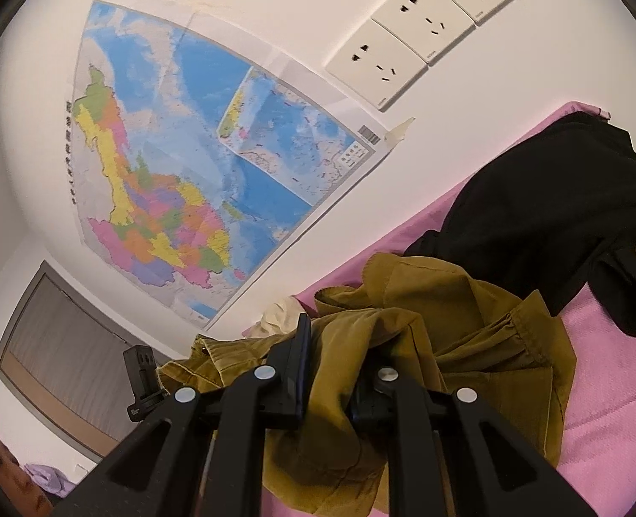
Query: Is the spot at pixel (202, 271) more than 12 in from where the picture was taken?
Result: yes
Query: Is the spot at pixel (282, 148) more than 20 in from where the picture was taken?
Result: no
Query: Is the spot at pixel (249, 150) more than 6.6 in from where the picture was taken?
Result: yes
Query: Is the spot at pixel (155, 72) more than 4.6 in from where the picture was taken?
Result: yes
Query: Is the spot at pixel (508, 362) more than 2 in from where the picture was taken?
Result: yes
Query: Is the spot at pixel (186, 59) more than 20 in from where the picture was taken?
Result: no
